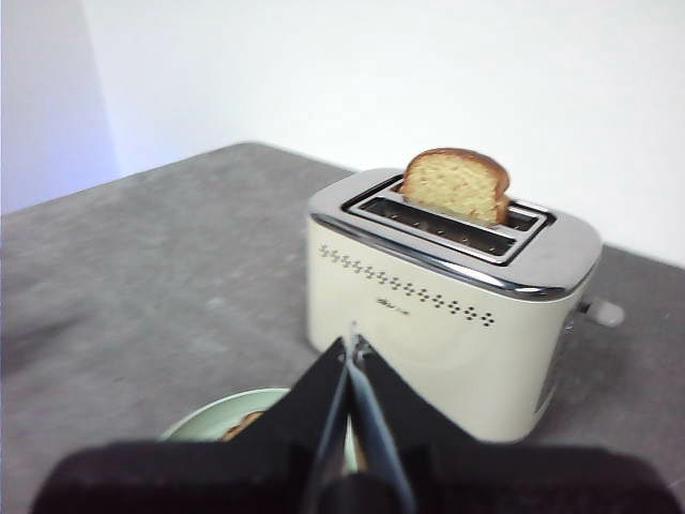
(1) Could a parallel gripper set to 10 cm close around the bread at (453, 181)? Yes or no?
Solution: Yes
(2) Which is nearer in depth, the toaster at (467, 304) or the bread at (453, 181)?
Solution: toaster
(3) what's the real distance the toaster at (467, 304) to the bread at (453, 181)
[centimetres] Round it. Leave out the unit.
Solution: 13
